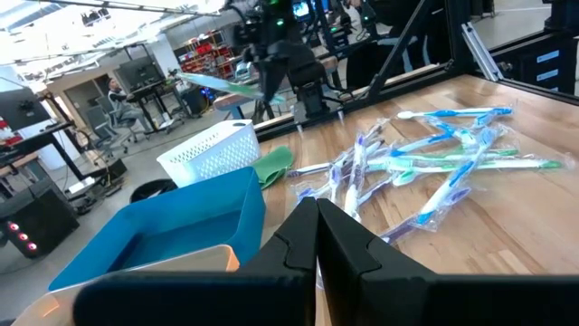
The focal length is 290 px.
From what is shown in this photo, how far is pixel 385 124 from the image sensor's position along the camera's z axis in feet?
1.982

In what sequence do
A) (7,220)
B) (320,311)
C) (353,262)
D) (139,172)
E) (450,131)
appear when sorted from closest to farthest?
(353,262)
(320,311)
(450,131)
(7,220)
(139,172)

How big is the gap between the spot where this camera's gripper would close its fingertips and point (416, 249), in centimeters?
23.5

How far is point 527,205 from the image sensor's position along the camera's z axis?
0.299 meters

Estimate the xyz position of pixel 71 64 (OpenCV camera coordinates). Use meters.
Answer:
(-3.408, -1.569, 4.491)

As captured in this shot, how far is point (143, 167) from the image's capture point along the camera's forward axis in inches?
174.07

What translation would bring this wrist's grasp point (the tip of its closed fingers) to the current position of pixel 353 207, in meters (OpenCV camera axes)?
(0.072, 0.036, 0.279)

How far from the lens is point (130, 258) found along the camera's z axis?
479 millimetres

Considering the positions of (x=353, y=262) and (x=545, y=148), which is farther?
(x=545, y=148)

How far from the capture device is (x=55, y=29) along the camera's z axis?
168.67 inches

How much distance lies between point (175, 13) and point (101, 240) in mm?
5066

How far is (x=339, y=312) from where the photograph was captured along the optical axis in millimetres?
75

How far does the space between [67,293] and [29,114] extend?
4.087 m

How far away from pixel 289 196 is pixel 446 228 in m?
0.243

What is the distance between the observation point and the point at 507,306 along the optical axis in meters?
0.035

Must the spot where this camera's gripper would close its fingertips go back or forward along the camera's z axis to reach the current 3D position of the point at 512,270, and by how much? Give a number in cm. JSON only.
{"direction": "forward", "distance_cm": 13.6}

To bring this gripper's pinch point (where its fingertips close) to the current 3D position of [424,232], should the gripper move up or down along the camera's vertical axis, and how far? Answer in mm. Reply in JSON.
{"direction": "down", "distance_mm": 53}

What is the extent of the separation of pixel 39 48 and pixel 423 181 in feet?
19.003

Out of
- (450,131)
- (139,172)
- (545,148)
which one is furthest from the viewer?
(139,172)

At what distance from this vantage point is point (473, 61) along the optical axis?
68.9 centimetres

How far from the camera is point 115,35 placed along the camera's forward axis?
451.2 cm

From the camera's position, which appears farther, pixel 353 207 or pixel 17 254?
pixel 17 254

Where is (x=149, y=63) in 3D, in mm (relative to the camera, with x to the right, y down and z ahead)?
(-2303, -1656, 4720)

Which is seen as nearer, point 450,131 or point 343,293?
point 343,293

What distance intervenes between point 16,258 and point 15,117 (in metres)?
1.539

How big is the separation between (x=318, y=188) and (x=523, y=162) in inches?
10.52

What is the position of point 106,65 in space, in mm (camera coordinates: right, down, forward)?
(-2971, -1607, 4649)
